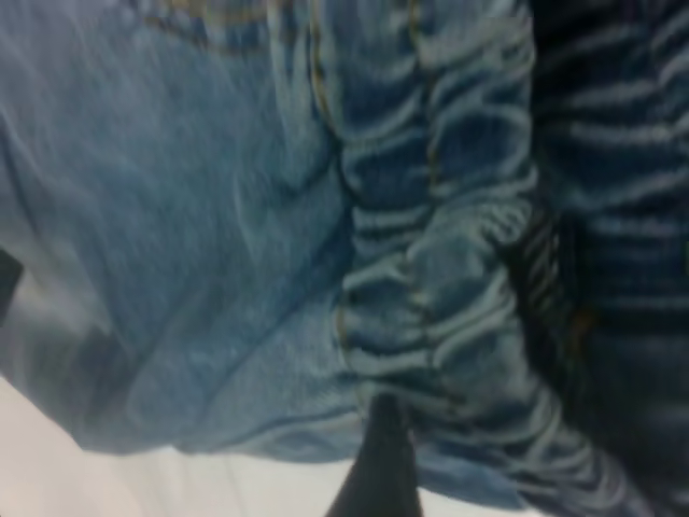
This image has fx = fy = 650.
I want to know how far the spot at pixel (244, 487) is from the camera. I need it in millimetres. 315 millimetres
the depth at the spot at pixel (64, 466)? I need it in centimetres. 52.6 centimetres
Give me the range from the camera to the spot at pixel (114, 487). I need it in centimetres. 46.1 centimetres
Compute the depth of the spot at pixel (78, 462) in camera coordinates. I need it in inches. 19.5 inches
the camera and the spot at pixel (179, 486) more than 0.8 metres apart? No
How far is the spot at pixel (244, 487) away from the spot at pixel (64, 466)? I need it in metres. 0.278 metres
